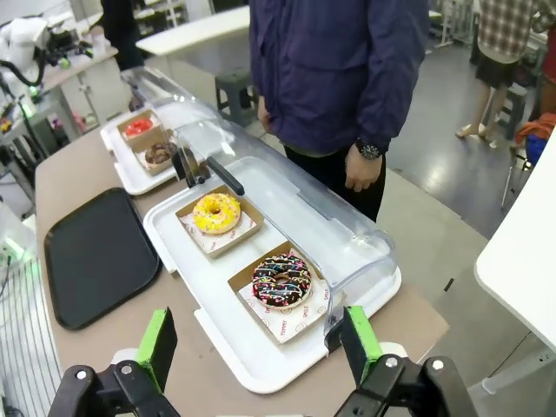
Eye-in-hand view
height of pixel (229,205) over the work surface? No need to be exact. about 4 cm
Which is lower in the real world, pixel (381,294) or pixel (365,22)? pixel (381,294)
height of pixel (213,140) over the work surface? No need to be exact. about 16 cm
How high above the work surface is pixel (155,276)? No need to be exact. about 0 cm
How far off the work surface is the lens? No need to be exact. about 47 cm
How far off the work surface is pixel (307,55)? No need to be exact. about 24 cm
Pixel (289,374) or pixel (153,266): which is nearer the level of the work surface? pixel (153,266)
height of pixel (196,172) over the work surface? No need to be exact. about 6 cm
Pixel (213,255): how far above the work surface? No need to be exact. about 2 cm
